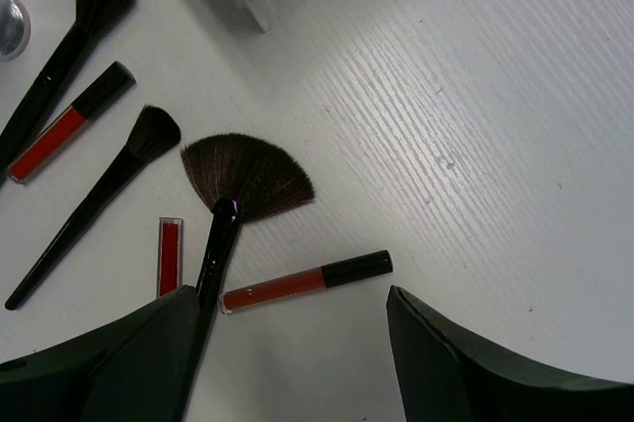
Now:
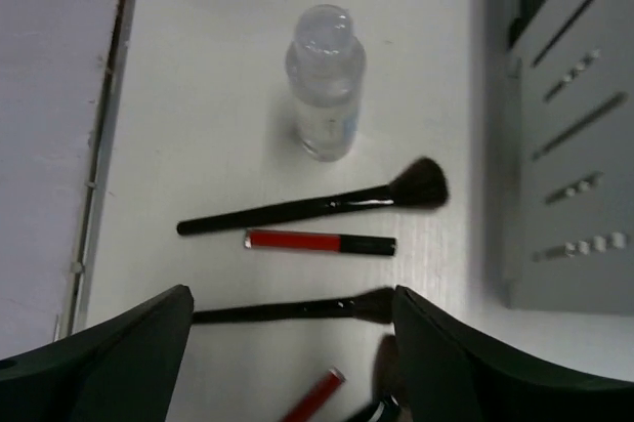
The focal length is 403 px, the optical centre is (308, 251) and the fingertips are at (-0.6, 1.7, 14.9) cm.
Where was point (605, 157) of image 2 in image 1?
out of view
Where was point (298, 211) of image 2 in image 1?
[29, 114]
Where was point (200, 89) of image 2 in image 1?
out of view
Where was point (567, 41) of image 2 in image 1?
out of view
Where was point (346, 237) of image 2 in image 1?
[79, 98]
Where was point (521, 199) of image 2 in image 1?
out of view
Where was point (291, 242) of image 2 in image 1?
[48, 145]
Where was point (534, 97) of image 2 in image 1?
out of view
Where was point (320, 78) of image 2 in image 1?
out of view
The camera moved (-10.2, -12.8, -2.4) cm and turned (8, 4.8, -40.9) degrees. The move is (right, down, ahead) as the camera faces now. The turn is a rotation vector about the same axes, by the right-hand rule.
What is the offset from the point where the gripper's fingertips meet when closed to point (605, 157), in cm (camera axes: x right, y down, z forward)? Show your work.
Match in image 1: out of view, so can't triangulate
Depth ≈ 17.8 cm
Right of the camera ≈ 13.3 cm
Down from the camera ≈ -4.3 cm
Offset = (right, down, depth) - fingertips = (13.3, -4.3, 17.8) - (-0.6, 1.7, 14.9) = (13.9, -6.0, 2.9) cm
Between the fingers? no
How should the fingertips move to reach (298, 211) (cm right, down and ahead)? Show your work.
Match in image 1: (29, 114)
Lens distortion: small
With the camera's turn undone = (29, 114) rotated by (-8, -4.8, 40.9) degrees = (140, 10)
Parallax in y = 10 - 211 = -201 px
Pixels from centre = 10 - 251 = -241 px
Depth = (focal length × move down - pixels from centre × move ahead) / parallax = (403 × (-12.8) - (-241) × (-2.4)) / (-201) = (-5158.4 - 578.4) / (-201) = -5736.8 / (-201) = 28.5 cm
Right of the camera = (x - centre x) × depth / focal length = (298 - 308) × 28.5 / 403 = -0.7 cm
Down from the camera = (y - centre y) × depth / focal length = (211 - 251) × 28.5 / 403 = -2.8 cm
Offset = (right, down, depth) - fingertips = (-0.7, -2.8, 28.5) - (-0.6, 1.7, 14.9) = (-0.1, -4.5, 13.6) cm
Between the fingers? no
